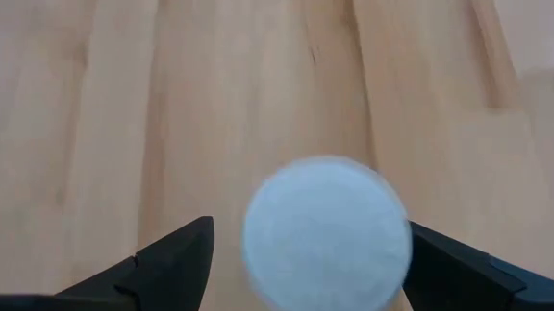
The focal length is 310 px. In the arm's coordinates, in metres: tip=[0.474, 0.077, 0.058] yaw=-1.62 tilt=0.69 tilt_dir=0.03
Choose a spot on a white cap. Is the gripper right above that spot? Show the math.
White cap: pixel (325, 239)
Where the gripper would land: (304, 227)
Gap right in the picture ~ 0.004 m
Gap up in the picture ~ -0.008 m
Picture right, in the arm's axes = (cos(yaw), sin(yaw)) = (cos(-1.62), sin(-1.62)) = (-0.049, -0.999)
Picture up, in the arm's axes = (-sin(yaw), cos(yaw)) = (0.999, -0.049)
Move = gap right * picture right + gap up * picture up = 0.004 * (-0.049, -0.999) + (-0.008) * (0.999, -0.049) = (-0.008, -0.004) m
Goal = tip + move = (0.474, 0.077) + (-0.008, -0.004) = (0.466, 0.073) m
Distance to move = sqrt((-0.008)**2 + (-0.004)**2) = 0.009 m
Lined up (within 0.02 m)? 0.009 < 0.02, so yes
